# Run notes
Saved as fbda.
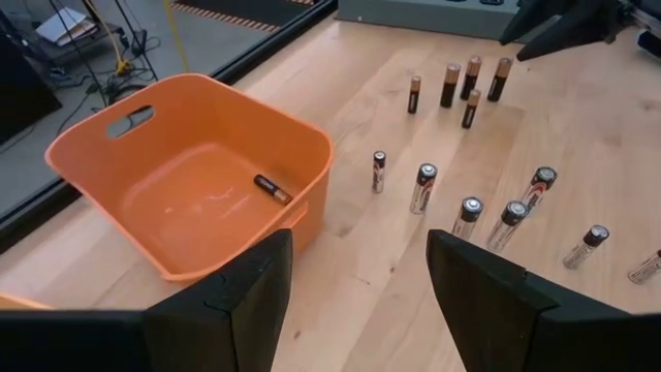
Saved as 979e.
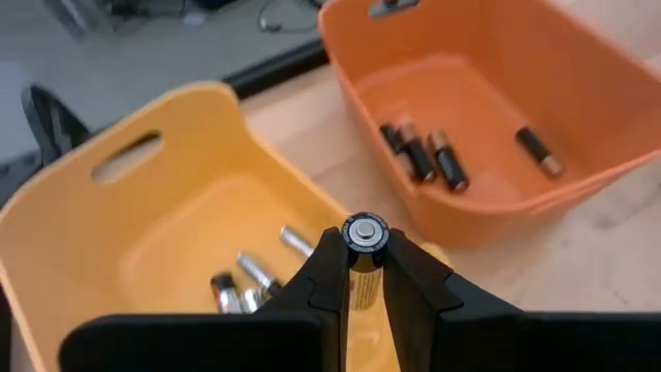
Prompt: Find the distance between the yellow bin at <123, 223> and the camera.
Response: 21.6 cm

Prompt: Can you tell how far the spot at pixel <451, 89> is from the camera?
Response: 29.2 cm

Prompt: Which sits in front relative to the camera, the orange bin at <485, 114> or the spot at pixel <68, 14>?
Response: The orange bin at <485, 114>

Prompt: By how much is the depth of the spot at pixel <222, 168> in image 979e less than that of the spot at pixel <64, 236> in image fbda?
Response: 4.6 cm

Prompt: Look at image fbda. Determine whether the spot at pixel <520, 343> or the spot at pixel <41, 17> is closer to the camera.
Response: The spot at pixel <520, 343>

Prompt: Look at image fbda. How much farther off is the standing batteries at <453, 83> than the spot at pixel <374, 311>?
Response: 13.0 cm

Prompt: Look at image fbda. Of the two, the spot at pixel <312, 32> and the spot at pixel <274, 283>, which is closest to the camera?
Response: The spot at pixel <274, 283>

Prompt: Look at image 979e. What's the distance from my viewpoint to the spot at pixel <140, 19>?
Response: 207.4 cm

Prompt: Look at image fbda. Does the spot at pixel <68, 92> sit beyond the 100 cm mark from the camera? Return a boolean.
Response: True

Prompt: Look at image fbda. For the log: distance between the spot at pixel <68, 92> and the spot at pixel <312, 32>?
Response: 228.1 cm

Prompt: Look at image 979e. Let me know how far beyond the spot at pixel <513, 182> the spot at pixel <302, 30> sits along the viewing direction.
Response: 160.8 cm

